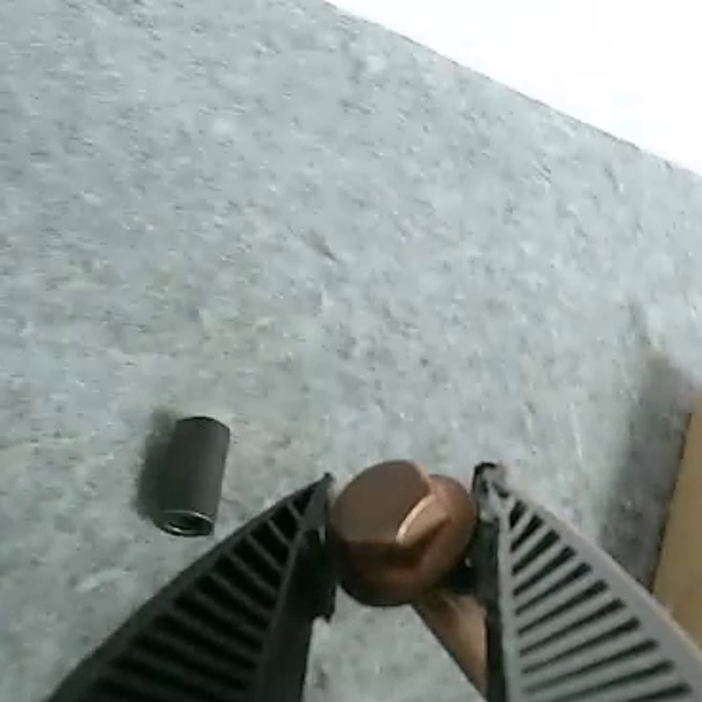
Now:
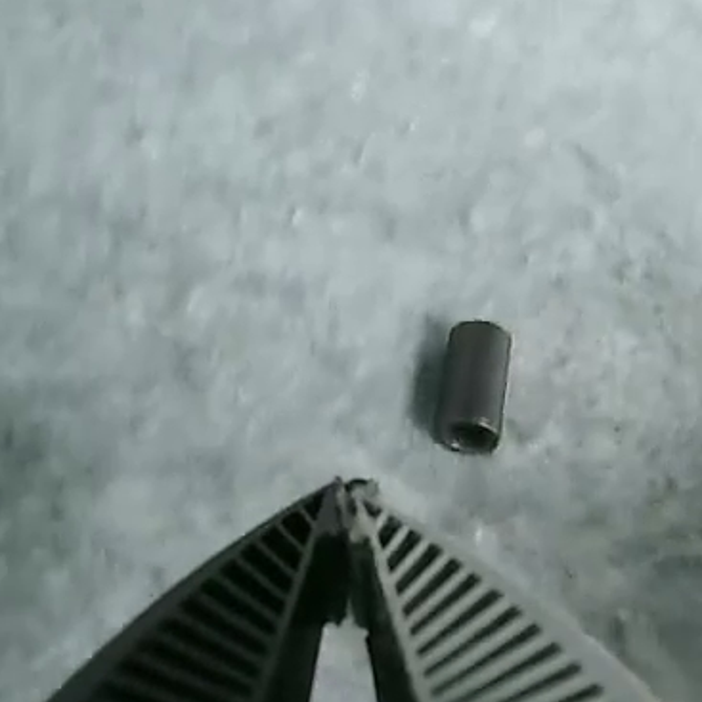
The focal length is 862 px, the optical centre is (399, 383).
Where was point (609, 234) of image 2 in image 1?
[336, 315]
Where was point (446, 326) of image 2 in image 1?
[172, 420]
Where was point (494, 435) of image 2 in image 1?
[208, 522]
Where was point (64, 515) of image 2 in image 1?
out of view
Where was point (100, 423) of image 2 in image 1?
out of view
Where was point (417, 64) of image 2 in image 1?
[155, 167]
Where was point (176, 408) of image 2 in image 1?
out of view
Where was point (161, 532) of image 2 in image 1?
out of view
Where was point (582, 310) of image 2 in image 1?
[307, 391]
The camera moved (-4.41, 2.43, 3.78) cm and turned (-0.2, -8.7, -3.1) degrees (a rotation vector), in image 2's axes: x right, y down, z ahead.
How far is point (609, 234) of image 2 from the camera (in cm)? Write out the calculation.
Match in image 1: (336, 315)
Lens distortion: small
With the camera's turn undone = (336, 315) rotated by (0.2, 8.7, 3.1) degrees = (471, 312)
Shift in x = 471 - 609 = -138 px
Pixels from centre = 471 - 399 = 72 px
Depth = (focal length * move right - pixels from centre * move ahead) / shift = (862 * (-4.41) - 72 * 3.78) / (-138) = (-3801.42 - 272.16) / (-138) = -4073.58 / (-138) = 29.5 cm
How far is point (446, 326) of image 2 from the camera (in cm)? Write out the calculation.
Match in image 1: (172, 420)
Lens distortion: small
With the camera's turn undone = (172, 420) rotated by (0.2, 8.7, 3.1) degrees = (306, 407)
Shift in x = 306 - 446 = -140 px
Pixels from centre = 306 - 399 = -93 px
Depth = (focal length * move right - pixels from centre * move ahead) / shift = (862 * (-4.41) - (-93) * 3.78) / (-140) = (-3801.42 - (-351.54)) / (-140) = -3449.88 / (-140) = 24.6 cm
